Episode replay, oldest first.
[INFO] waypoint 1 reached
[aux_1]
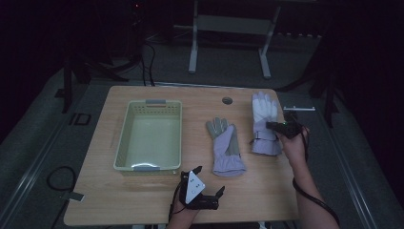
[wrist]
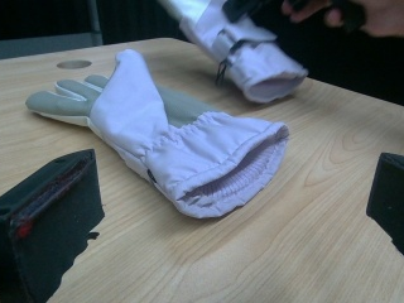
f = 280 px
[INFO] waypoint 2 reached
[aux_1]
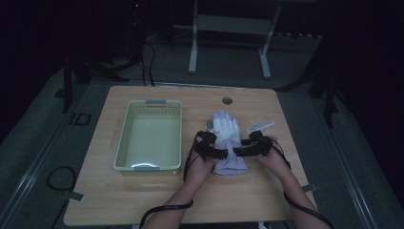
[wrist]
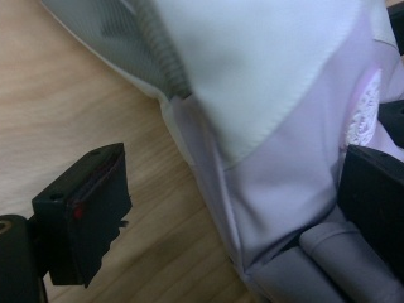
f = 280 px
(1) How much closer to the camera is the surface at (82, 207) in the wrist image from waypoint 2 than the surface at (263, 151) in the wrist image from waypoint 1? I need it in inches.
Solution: 5.1
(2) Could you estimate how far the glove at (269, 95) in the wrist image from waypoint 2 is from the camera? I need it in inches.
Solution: 3.0
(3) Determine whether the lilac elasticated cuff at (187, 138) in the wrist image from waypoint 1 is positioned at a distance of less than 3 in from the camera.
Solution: No.
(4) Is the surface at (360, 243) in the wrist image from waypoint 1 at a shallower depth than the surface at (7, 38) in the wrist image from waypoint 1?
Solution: Yes.
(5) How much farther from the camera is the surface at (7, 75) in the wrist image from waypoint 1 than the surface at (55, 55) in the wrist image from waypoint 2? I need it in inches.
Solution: 9.8
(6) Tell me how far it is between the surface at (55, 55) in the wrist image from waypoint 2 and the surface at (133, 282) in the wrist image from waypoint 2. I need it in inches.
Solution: 4.1
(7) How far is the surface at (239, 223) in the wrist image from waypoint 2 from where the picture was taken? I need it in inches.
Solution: 3.3
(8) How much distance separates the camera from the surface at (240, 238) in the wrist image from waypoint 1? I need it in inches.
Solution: 6.4
